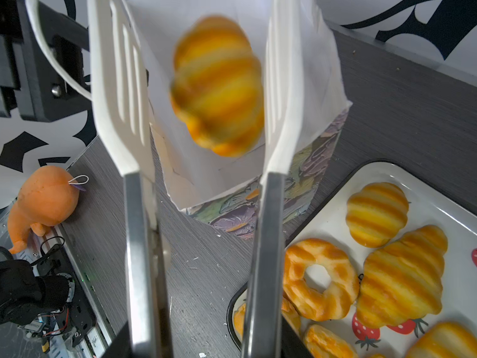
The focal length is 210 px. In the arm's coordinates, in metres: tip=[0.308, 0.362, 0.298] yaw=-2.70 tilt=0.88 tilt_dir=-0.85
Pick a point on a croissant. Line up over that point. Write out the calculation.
Croissant: pixel (401, 284)
Spot straight below the gripper: (259, 283)
Offset right in the picture ~ 0.172 m
Offset up in the picture ~ 0.001 m
Picture right, in the arm's axes = (cos(yaw), sin(yaw)) = (cos(-2.70), sin(-2.70)) = (-0.904, -0.427)
Picture up, in the arm's axes = (-sin(yaw), cos(yaw)) = (0.427, -0.904)
Move = offset right * picture right + offset up * picture up = 0.172 * (-0.904, -0.427) + 0.001 * (0.427, -0.904) = (-0.155, -0.074) m
Goal = tip + move = (0.308, 0.362) + (-0.155, -0.074) = (0.153, 0.288) m
Distance to move = sqrt((-0.155)**2 + (-0.074)**2) = 0.172 m
Already lined up (within 0.02 m)? 0.172 >= 0.02, so no
